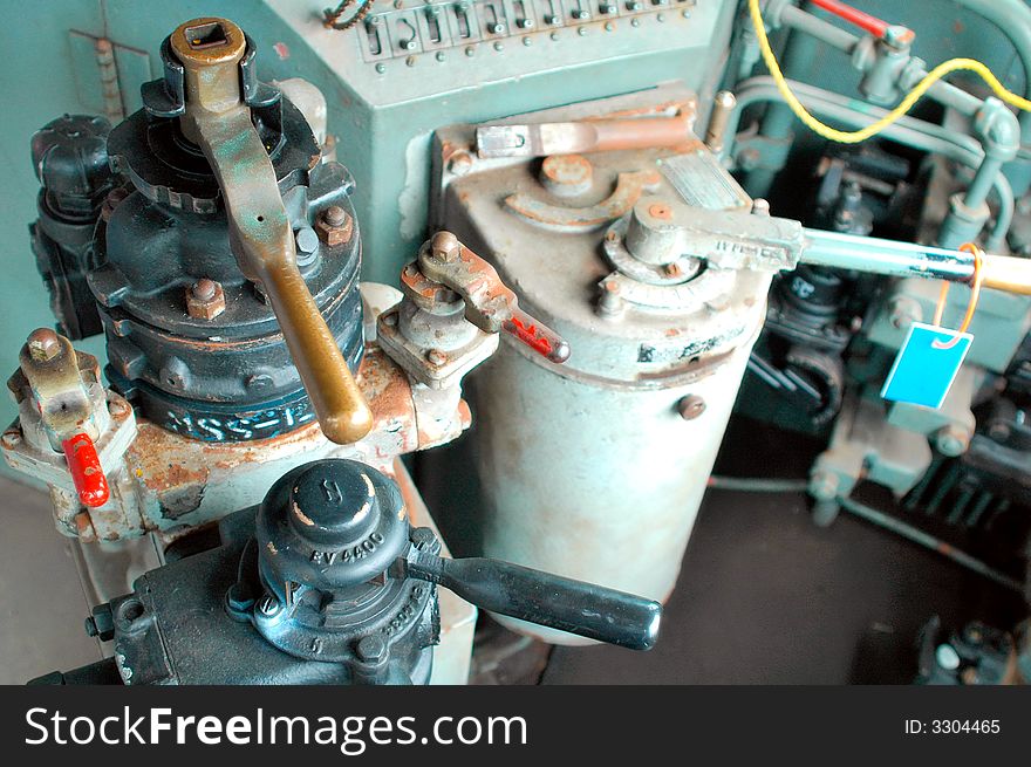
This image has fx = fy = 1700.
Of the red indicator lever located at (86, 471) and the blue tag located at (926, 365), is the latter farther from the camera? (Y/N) Y
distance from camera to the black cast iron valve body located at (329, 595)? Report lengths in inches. 36.5 in
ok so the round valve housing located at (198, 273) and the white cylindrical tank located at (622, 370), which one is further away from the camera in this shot The white cylindrical tank
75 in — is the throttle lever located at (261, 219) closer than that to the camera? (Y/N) Y
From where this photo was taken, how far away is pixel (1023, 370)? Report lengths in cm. 142.6 cm
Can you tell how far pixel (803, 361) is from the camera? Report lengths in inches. 57.1 in
